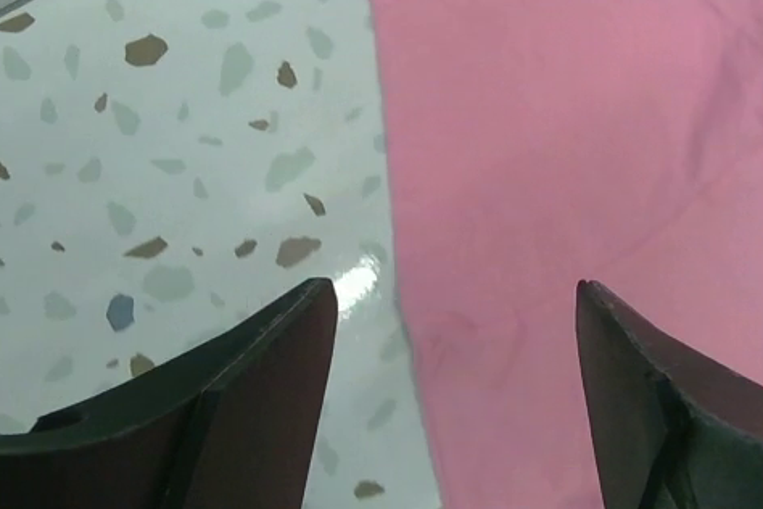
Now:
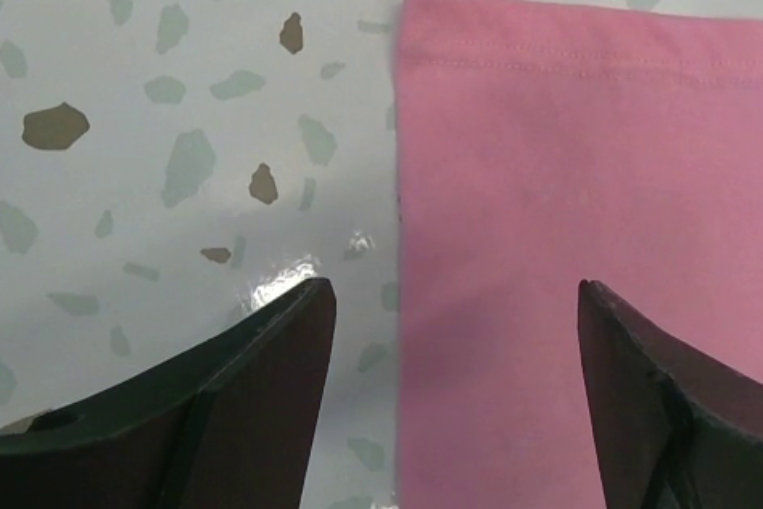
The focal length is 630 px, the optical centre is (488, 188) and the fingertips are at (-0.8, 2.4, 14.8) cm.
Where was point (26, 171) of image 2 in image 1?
[129, 80]
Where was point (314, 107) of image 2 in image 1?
[316, 20]
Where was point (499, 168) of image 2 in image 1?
[448, 49]
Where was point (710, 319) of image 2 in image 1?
[612, 144]
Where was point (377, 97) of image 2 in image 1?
[358, 9]
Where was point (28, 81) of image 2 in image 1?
[125, 22]
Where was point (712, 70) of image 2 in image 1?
out of view
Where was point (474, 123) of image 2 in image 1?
[427, 20]
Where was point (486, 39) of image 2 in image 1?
out of view
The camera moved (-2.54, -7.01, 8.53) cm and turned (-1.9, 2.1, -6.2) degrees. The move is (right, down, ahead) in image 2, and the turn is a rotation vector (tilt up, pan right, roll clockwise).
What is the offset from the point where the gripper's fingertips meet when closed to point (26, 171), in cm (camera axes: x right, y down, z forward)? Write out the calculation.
Same point in image 1: (129, 80)
Lens distortion: small
With the camera's turn undone = (129, 80) rotated by (1.9, -2.1, 6.2) degrees = (110, 15)
Shift in y = 15 − 171 = -156 px
Pixels from centre = 15 − 188 = -173 px
Depth = (focal length × move down − pixels from centre × move ahead) / shift = (630 × (-7.01) − (-173) × 8.53) / (-156) = (-4416.3 − (-1475.69)) / (-156) = -2940.61 / (-156) = 18.9 cm
Right of the camera ≈ -14.1 cm
Down from the camera ≈ -0.5 cm
Offset = (right, down, depth) − fingertips = (-14.1, -0.5, 18.9) − (-0.8, 2.4, 14.8) = (-13.3, -2.9, 4.1) cm
Would closing now pinch that exact spot? no
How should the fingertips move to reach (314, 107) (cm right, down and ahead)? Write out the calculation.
Same point in image 1: (316, 20)
Lens distortion: small
With the camera's turn undone = (316, 20) rotated by (1.9, -2.1, 6.2) degrees = (310, -24)
Shift in y = -24 − 107 = -131 px
Pixels from centre = -24 − 188 = -212 px
Depth = (focal length × move down − pixels from centre × move ahead) / shift = (630 × (-7.01) − (-212) × 8.53) / (-131) = (-4416.3 − (-1808.36)) / (-131) = -2607.94 / (-131) = 19.9 cm
Right of the camera = (x − centre x) × depth / focal length = (314 − 488) × 19.9 / 630 = -5.5 cm
Down from the camera = (y − centre y) × depth / focal length = (107 − 188) × 19.9 / 630 = -2.6 cm
Offset = (right, down, depth) − fingertips = (-5.5, -2.6, 19.9) − (-0.8, 2.4, 14.8) = (-4.7, -5.0, 5.1) cm
Would closing now pinch that exact spot? no
